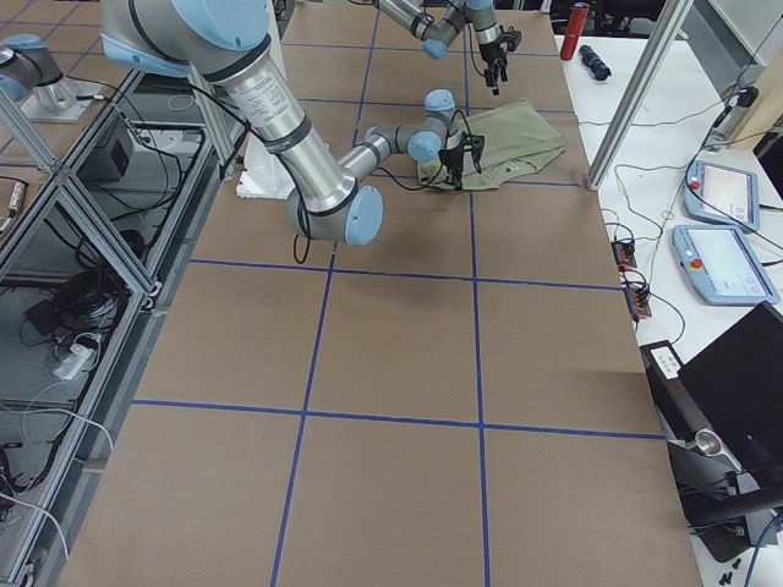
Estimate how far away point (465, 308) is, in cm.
119.0
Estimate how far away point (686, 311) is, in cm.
131.0
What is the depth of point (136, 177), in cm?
252.8
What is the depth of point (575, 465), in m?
0.962
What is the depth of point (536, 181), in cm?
145.9
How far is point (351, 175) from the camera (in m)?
0.857
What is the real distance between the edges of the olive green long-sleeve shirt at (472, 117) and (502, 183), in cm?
31.5
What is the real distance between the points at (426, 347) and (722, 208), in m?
1.163
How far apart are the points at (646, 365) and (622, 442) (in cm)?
22.7
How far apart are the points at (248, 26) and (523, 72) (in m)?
1.555
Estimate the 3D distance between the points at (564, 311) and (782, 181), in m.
1.433
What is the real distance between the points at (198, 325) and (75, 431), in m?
1.008
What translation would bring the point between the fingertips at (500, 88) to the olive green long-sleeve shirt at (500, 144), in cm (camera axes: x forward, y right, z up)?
-3.1, -0.8, -20.8
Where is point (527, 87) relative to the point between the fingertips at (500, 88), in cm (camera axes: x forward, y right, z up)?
19.0, 15.3, 8.8
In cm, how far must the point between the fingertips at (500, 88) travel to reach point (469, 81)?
26.1
